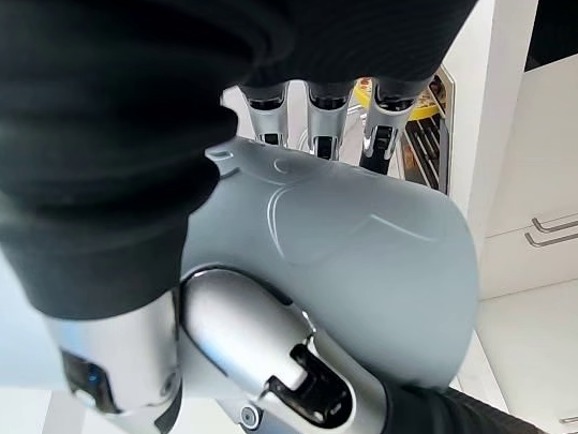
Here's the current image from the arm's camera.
Input: If I'm looking through this camera, how far away is point (x=323, y=279)? Tell me briefly.
Output: Approximately 9.5 centimeters.
Input: If I'm looking through this camera, how far away is point (x=361, y=183)? Tell me briefly.
Output: Approximately 10.9 centimeters.
Input: If I'm looking through this camera, how far away is point (x=560, y=131)? Tell me briefly.
Output: Approximately 46.0 centimeters.
Input: If I'm looking through this camera, how far away is point (x=284, y=107)? Tell me briefly.
Output: Approximately 15.1 centimeters.
Input: If I'm looking through this camera, how far away is point (x=420, y=50)? Tell me briefly.
Output: Approximately 7.5 centimeters.
Input: If I'm looking through this camera, how far away is point (x=323, y=78)? Tell me briefly.
Output: Approximately 8.6 centimeters.
Input: Give me the range from the camera to point (x=508, y=30). Tell me briefly.
Output: Depth: 31.0 centimeters.
